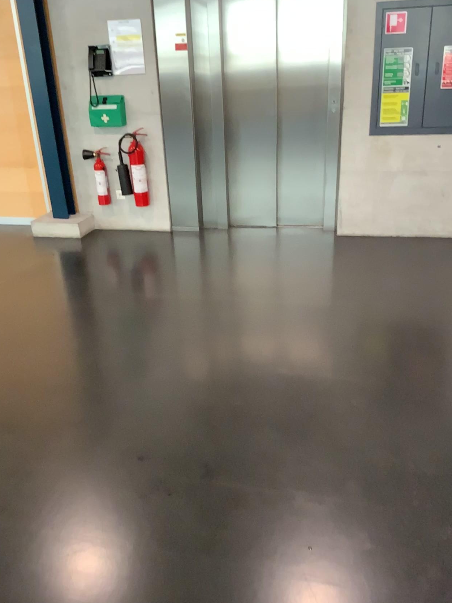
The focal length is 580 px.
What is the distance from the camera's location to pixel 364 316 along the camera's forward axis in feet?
11.7

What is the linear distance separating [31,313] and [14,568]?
2.19m

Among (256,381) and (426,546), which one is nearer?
(426,546)

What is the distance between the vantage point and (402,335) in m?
3.29

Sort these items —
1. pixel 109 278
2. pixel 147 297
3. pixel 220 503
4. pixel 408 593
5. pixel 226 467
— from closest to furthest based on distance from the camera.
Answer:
pixel 408 593
pixel 220 503
pixel 226 467
pixel 147 297
pixel 109 278

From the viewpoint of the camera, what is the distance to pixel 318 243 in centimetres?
498

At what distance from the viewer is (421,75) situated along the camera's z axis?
4485 millimetres

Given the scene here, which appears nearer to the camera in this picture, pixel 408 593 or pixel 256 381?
pixel 408 593

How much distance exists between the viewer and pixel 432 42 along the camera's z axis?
4.39m

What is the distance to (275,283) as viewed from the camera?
4.12 m

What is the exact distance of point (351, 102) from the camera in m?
4.70

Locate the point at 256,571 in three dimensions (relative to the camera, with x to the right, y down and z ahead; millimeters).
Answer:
(97, 868, 1846)

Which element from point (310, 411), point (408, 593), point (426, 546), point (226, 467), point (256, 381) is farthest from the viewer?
point (256, 381)

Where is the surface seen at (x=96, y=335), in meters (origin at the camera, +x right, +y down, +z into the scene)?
(-0.79, 0.20, 3.48)

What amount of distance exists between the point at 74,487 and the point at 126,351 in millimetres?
1126

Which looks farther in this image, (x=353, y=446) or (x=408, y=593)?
(x=353, y=446)

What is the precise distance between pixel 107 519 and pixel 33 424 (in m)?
0.76

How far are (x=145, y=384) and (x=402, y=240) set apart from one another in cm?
292

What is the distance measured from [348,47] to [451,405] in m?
3.17

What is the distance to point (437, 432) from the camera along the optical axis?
247 centimetres

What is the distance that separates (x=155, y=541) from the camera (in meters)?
1.98

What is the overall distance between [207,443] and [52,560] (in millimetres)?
790

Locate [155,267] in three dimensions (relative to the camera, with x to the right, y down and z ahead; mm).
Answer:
(-551, -266, 4535)
